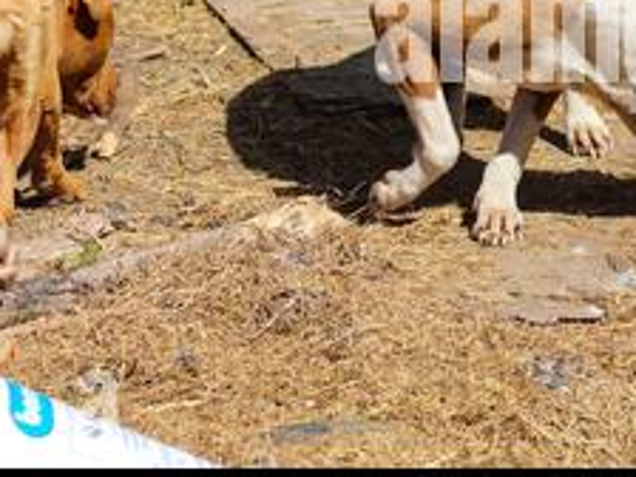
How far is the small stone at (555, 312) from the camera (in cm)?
583.4
